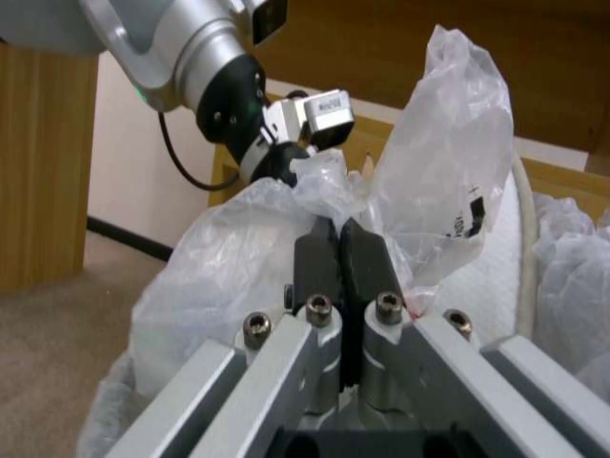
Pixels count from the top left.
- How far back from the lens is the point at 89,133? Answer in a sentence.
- In this image, the depth of the point at 89,133 is roughly 98.2 cm.
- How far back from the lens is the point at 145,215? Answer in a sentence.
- In this image, the depth of the point at 145,215 is roughly 120.9 cm.
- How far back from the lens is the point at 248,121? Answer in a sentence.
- In this image, the depth of the point at 248,121 is roughly 24.6 cm.
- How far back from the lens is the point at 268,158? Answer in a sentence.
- In this image, the depth of the point at 268,158 is roughly 24.0 cm.
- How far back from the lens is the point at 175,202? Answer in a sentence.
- In this image, the depth of the point at 175,202 is roughly 116.6 cm.
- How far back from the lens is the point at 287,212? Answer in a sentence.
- In this image, the depth of the point at 287,212 is roughly 15.1 cm.
